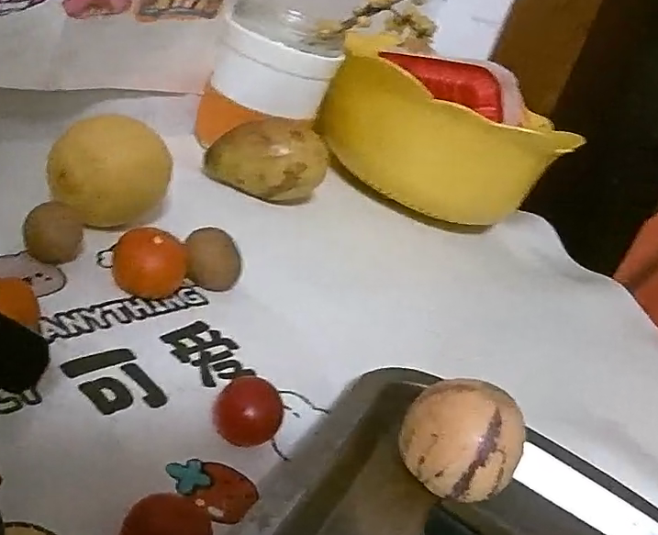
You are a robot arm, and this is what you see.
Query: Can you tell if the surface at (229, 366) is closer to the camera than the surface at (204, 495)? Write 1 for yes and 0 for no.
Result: 0
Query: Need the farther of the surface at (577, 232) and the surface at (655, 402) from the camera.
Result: the surface at (577, 232)
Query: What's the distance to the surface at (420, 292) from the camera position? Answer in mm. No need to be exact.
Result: about 407mm
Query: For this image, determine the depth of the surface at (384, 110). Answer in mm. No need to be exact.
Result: about 462mm
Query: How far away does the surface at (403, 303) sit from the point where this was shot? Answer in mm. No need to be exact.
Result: about 385mm
